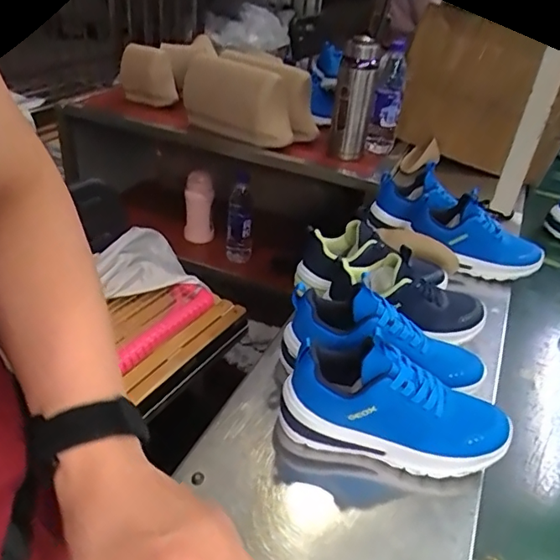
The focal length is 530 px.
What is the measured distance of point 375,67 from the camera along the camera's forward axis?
1.029 metres

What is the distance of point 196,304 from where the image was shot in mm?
1059

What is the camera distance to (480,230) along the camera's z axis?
80.5 centimetres

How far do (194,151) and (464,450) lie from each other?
1.150 meters

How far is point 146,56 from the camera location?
1.242 meters

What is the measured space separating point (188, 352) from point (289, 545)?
1.847 ft

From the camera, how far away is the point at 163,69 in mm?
1248

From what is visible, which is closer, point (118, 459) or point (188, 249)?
point (118, 459)

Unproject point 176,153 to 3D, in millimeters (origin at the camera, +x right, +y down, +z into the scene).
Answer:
(-291, -355, 1487)

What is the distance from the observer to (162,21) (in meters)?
2.225

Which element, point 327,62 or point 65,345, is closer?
point 65,345

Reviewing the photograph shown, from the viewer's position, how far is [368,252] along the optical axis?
0.684m

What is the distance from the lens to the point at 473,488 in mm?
517

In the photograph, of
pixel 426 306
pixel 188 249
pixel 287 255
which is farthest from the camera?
pixel 188 249

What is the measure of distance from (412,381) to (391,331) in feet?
0.235

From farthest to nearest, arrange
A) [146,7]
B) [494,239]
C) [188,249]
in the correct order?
[146,7], [188,249], [494,239]

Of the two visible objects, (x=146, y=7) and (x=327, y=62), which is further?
(x=146, y=7)

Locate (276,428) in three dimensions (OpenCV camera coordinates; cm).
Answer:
(-0.4, 15.3, 54.4)

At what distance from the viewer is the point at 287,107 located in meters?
1.146

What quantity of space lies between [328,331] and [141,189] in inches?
45.57

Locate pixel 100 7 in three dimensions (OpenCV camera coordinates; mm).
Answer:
(-803, -1216, 2363)

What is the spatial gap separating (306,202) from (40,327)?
956 mm

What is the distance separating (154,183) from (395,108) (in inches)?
30.47
